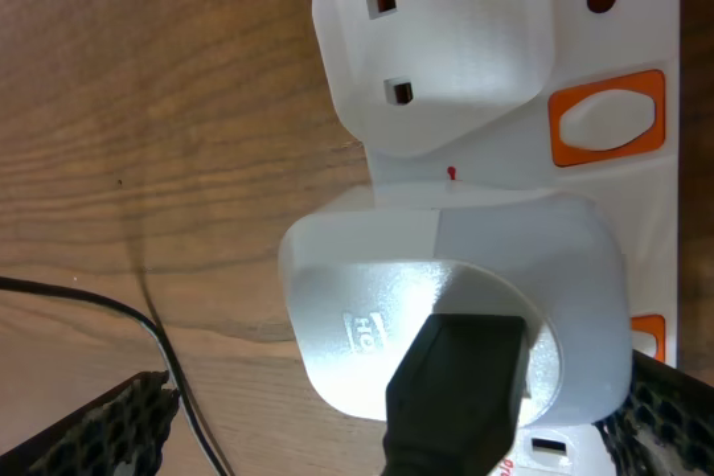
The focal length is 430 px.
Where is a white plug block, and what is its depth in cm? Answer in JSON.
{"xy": [436, 64], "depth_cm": 8.8}
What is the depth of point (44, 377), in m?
0.303
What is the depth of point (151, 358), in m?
0.233
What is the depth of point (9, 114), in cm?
20.2
